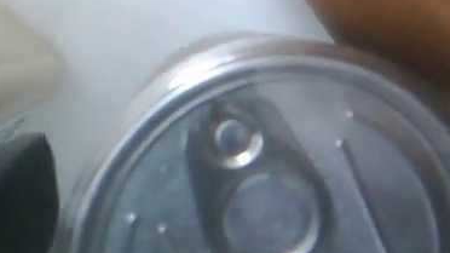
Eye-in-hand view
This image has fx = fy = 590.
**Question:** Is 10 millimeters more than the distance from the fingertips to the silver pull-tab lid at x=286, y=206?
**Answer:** No.

